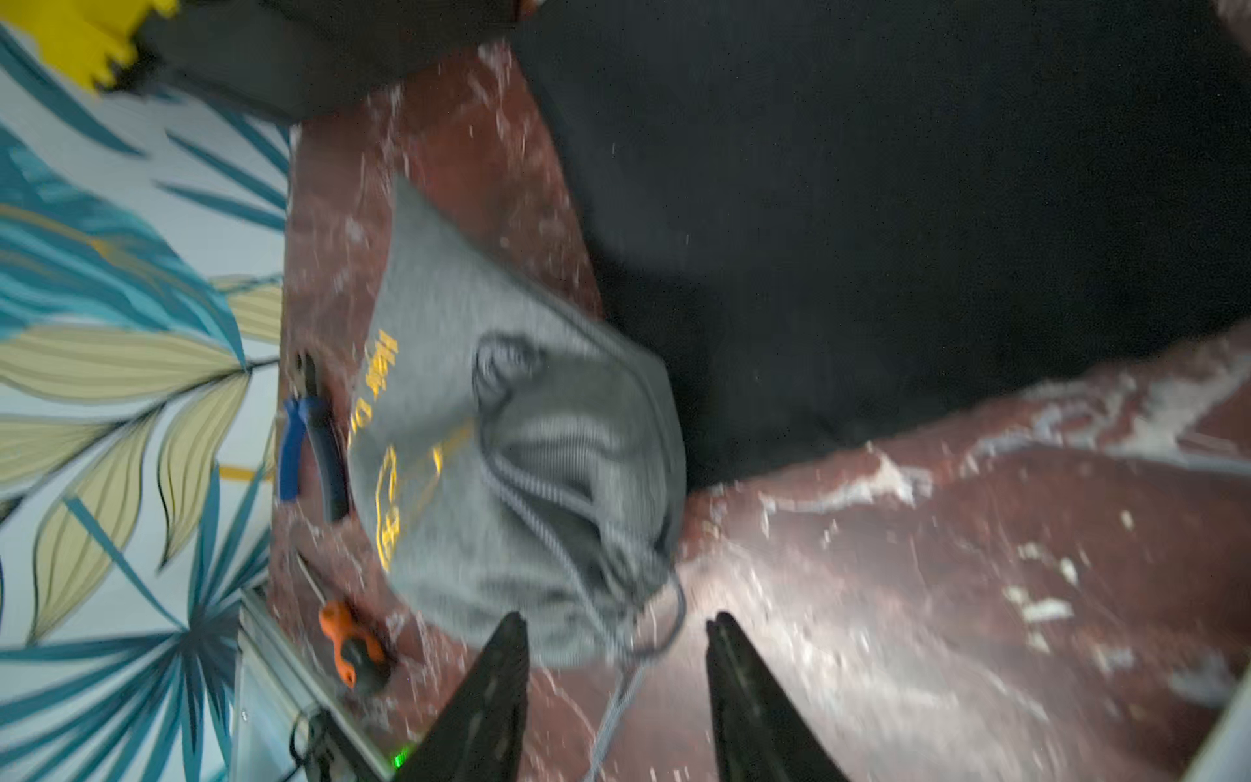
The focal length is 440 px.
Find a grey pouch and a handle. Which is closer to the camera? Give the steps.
Grey pouch: at (518, 460), depth ≈ 15.2 cm
Handle: at (315, 414), depth ≈ 40.1 cm
Depths: 15.2 < 40.1
Answer: grey pouch
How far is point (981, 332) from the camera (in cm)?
14.2
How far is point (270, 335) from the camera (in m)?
0.52
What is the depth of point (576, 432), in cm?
15.2
